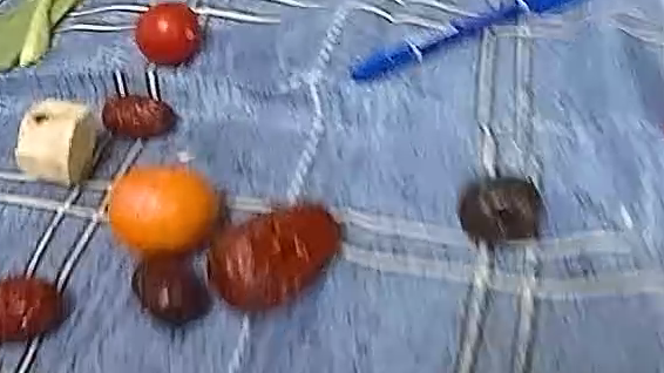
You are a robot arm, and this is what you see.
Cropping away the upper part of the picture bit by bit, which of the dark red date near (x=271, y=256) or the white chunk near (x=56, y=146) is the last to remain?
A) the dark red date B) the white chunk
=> A)
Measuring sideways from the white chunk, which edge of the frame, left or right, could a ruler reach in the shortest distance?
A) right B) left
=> B)
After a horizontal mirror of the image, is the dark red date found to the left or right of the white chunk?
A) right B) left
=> B)
